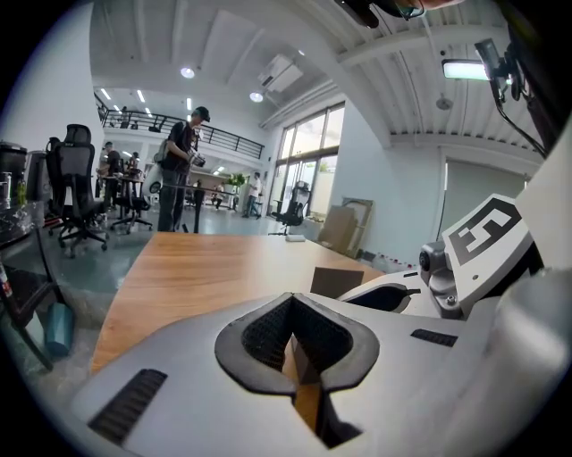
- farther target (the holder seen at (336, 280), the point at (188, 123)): point at (188, 123)
